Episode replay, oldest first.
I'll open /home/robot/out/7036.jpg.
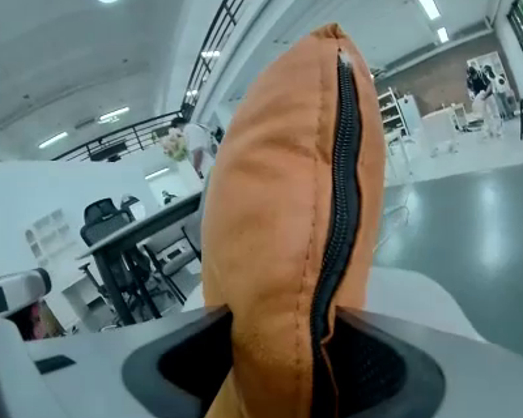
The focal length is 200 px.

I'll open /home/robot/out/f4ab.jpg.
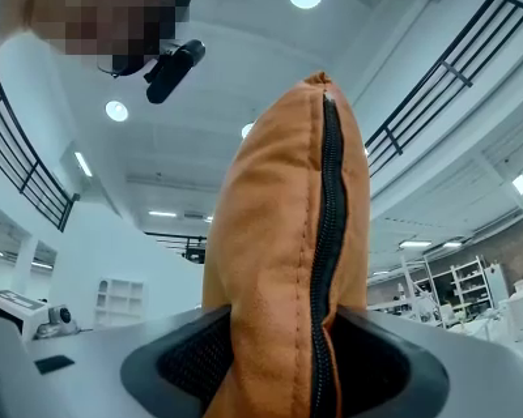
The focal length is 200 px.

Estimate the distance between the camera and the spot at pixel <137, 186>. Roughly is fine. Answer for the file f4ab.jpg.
23 feet
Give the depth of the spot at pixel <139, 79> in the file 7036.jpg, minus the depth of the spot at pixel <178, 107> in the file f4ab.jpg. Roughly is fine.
3 feet
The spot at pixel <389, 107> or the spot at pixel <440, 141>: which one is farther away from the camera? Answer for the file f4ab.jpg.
the spot at pixel <389, 107>
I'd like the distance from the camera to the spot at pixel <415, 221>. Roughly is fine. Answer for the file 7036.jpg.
4 feet
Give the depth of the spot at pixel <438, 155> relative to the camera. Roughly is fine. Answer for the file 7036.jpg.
10 feet
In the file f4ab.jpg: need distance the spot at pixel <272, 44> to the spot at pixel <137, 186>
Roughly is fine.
22 feet
